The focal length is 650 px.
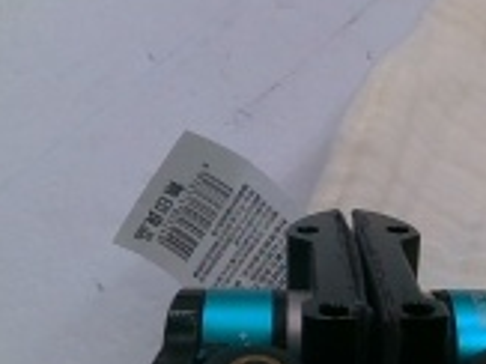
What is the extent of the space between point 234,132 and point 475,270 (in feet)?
0.274

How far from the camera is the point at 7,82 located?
21.4 centimetres

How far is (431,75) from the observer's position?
18.7 centimetres

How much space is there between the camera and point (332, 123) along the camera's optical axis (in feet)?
0.652

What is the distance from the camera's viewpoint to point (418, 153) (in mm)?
173

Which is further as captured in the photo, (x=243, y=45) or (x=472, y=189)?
(x=243, y=45)

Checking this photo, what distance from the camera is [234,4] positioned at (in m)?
0.230

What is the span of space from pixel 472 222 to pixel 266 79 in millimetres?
82

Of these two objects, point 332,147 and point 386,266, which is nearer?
point 386,266

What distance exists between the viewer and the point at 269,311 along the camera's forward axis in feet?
0.265

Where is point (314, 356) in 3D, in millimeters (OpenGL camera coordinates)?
(8, -20, -74)

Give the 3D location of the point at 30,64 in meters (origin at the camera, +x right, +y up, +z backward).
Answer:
(-0.068, 0.038, -0.218)

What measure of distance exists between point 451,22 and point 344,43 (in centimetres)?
3.6

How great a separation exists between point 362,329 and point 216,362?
0.059 ft

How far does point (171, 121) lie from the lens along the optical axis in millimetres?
202

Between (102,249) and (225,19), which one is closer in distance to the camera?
(102,249)

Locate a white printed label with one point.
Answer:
(210, 216)

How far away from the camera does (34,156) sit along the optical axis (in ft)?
0.647
